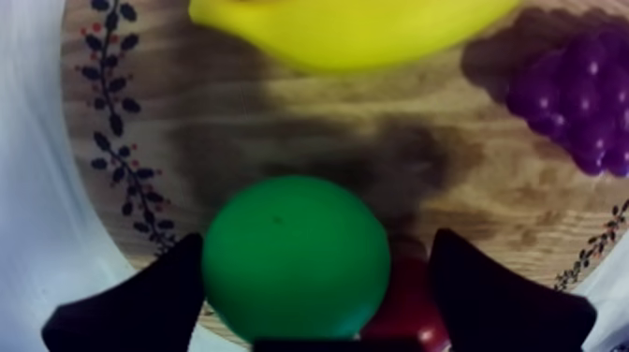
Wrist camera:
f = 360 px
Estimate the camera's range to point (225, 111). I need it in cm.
Roughly 13.5 cm.

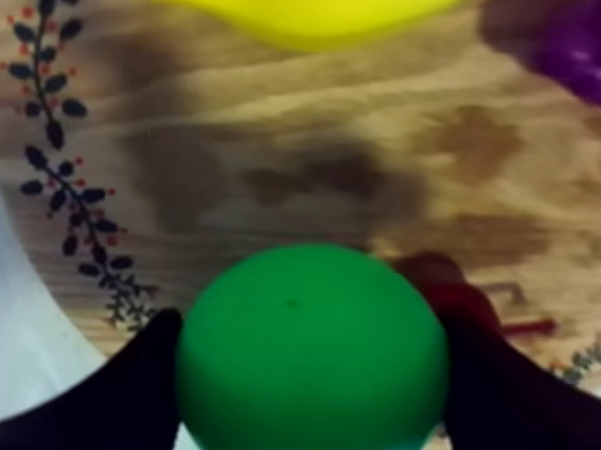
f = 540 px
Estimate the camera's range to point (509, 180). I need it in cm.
Roughly 18.7 cm.

